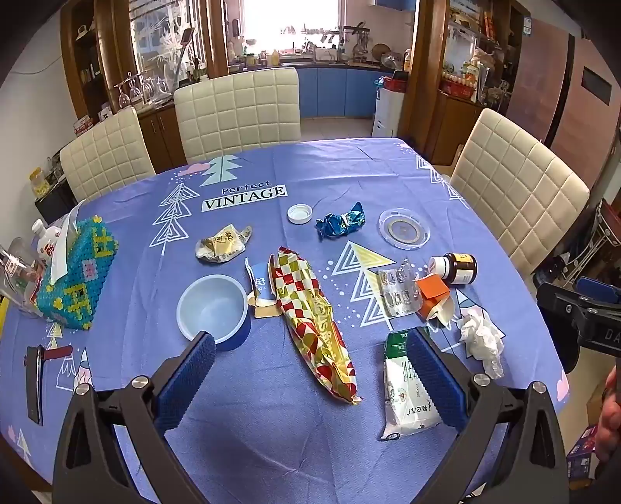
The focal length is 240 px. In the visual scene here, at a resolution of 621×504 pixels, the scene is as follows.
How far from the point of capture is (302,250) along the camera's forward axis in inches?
14.00

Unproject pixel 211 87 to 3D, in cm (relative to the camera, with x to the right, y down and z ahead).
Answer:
(-30.0, -53.4, 53.0)

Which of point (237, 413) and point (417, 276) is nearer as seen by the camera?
point (237, 413)

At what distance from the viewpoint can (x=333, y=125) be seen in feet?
8.428

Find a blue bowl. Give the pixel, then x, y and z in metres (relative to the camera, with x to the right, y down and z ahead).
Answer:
(213, 310), at (-0.127, 0.061, 0.290)

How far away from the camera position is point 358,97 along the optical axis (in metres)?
2.533

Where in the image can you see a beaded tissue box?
(77, 271)

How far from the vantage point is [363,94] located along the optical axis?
249.4cm

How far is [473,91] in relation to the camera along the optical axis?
1138 millimetres

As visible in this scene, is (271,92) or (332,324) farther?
(271,92)

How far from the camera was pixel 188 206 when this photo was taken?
43.0cm

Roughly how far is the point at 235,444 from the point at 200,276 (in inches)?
9.27

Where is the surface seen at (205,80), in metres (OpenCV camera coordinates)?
(-0.623, -1.088, 0.996)

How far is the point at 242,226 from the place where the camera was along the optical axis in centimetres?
38.9

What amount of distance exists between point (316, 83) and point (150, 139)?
217.8 cm

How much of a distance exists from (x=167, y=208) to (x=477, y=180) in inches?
31.69

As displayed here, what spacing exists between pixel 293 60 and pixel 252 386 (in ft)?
11.384

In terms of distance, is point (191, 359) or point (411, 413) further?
point (411, 413)

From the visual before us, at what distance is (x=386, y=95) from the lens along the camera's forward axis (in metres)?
1.611
